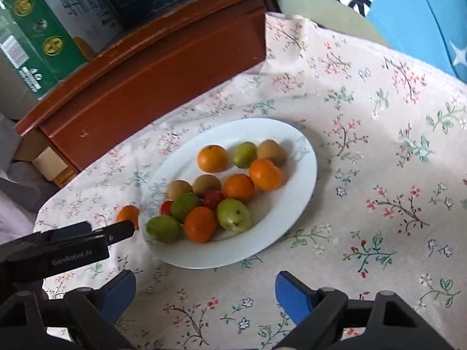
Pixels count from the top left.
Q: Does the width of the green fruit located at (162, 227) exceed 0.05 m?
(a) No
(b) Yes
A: (a)
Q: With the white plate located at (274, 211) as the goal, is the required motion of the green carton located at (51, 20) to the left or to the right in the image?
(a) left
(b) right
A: (b)
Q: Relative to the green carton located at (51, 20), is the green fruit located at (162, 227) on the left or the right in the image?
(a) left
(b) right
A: (b)
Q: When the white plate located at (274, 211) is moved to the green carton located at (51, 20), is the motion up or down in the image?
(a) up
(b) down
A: (a)
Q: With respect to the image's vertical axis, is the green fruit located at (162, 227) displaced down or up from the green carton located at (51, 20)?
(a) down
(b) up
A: (a)
